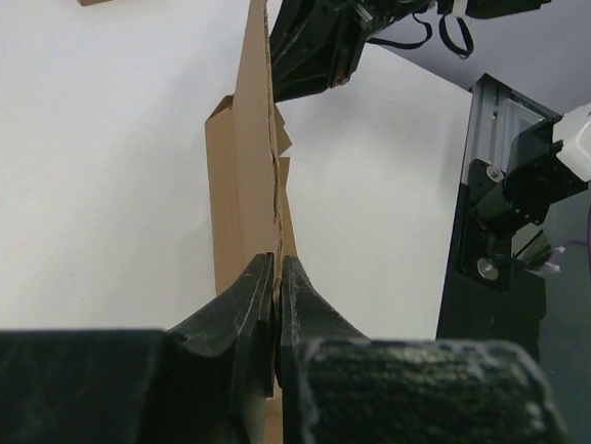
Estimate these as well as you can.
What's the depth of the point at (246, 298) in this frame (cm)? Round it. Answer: That's 10 cm.
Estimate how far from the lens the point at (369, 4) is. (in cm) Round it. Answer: About 30 cm.
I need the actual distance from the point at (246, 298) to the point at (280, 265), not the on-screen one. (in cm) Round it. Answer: Close to 3 cm.
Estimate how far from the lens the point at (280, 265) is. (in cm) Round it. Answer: I'd estimate 13 cm.
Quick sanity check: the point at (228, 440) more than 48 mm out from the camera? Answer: yes
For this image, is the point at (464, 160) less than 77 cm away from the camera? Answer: yes
